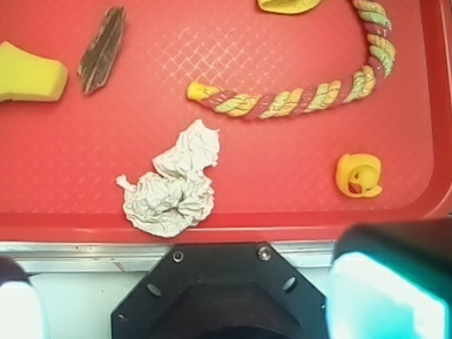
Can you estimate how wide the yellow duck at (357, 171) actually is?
about 2.9 cm

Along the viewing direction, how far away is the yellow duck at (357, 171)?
about 26.9 cm

